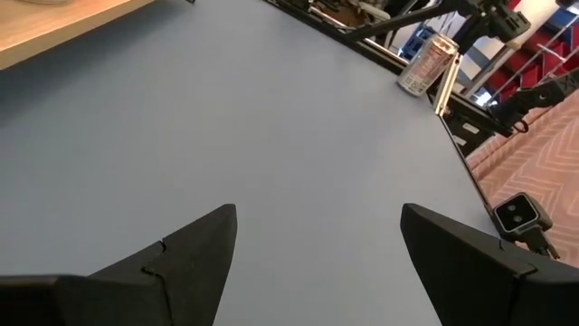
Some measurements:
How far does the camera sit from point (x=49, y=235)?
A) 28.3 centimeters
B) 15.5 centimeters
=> B
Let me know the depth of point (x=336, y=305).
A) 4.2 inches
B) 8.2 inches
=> B
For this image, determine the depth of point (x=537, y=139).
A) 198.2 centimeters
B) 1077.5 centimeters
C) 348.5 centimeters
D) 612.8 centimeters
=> A
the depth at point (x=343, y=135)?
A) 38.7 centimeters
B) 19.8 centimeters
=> A
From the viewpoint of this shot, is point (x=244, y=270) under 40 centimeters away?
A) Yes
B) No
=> A
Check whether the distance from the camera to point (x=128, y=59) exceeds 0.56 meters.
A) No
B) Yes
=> A
